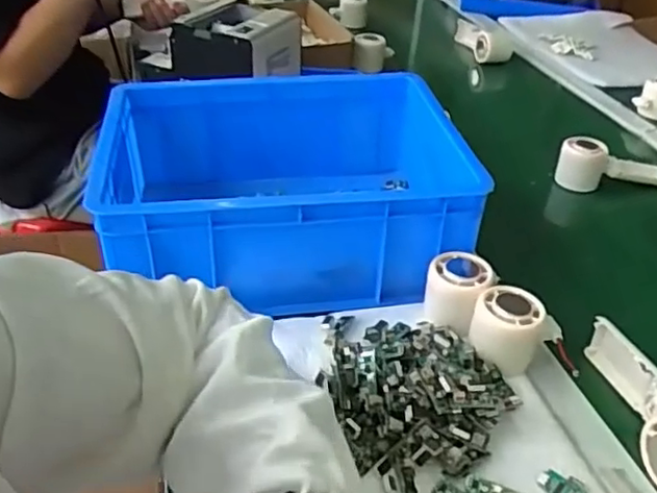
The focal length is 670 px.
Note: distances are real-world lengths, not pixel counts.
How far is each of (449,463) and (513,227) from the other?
0.52 meters

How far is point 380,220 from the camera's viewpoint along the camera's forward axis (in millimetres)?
566

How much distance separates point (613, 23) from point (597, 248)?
2.565 ft

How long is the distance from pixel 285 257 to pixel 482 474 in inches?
9.38

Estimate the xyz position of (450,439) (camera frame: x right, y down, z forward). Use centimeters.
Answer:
(8.6, 13.6, 47.2)

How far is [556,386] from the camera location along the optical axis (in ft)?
1.85

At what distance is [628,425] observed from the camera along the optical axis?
0.53 m

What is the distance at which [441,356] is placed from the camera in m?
0.51

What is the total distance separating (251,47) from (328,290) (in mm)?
346

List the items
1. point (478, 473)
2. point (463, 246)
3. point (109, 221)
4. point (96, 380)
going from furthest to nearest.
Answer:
1. point (463, 246)
2. point (109, 221)
3. point (478, 473)
4. point (96, 380)

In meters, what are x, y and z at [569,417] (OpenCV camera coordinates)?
(0.194, 0.138, 0.538)

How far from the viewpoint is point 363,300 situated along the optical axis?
62.1 centimetres

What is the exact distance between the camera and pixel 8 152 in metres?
1.18

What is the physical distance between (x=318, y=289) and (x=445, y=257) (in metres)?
0.12

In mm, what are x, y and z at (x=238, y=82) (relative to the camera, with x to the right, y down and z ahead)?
(-98, -178, 735)

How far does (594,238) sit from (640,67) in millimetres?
515

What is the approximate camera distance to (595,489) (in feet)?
1.52

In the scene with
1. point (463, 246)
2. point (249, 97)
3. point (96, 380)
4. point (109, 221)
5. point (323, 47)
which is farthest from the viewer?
point (323, 47)

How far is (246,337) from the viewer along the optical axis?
0.37 meters

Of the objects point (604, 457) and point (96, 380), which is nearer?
point (96, 380)

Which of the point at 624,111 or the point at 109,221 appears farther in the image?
the point at 624,111

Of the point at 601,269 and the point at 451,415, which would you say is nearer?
the point at 451,415

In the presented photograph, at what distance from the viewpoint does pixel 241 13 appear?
0.86 m
